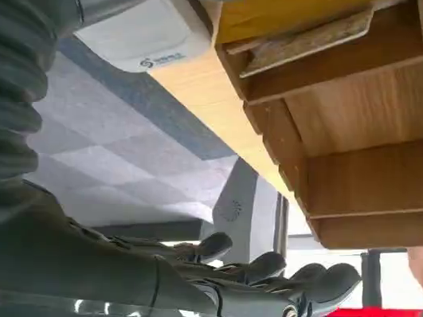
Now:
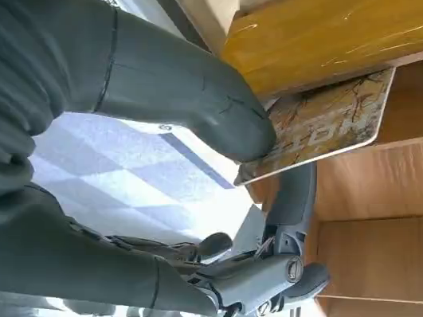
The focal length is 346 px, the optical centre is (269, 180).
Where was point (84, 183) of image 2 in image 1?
[56, 162]
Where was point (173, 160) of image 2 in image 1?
[148, 133]
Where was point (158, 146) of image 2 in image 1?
[131, 119]
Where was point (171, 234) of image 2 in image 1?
[152, 211]
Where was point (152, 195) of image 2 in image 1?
[128, 171]
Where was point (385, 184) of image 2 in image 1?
[363, 118]
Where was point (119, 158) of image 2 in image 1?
[91, 133]
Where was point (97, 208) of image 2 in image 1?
[71, 187]
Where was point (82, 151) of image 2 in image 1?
[52, 128]
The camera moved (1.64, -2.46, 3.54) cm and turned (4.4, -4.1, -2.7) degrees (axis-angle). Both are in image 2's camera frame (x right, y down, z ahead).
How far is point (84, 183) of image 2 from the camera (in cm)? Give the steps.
In image 1: (56, 162)
Lens distortion: small
Without the rotation = (56, 162) rotated by (-4.4, 4.1, 2.7) degrees = (90, 180)
Shift in x = 90 - 84 = 6 px, too small to triangulate
Depth ≈ 241.8 cm
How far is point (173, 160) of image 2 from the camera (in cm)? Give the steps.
In image 1: (148, 133)
Lens distortion: small
Without the rotation = (148, 133) rotated by (-4.4, 4.1, 2.7) degrees = (178, 156)
Shift in x = 178 - 173 = 5 px, too small to triangulate
Depth ≈ 190.5 cm
